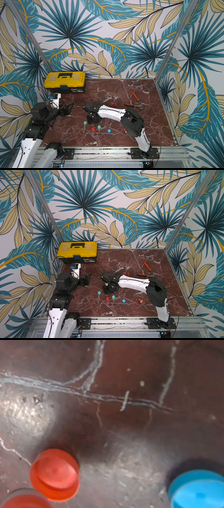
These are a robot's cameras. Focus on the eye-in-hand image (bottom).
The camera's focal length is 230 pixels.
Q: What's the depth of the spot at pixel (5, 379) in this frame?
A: About 10.5 centimetres.
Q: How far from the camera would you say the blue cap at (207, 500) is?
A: About 13.0 centimetres.
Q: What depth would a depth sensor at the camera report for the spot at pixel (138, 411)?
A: About 11.5 centimetres.
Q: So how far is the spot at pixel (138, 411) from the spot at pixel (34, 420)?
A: About 5.0 centimetres.
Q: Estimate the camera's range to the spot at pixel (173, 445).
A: About 12.2 centimetres.
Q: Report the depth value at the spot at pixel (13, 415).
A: About 11.3 centimetres.
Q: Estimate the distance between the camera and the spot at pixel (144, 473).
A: About 12.7 centimetres.
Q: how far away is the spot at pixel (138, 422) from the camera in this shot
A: About 11.7 centimetres.
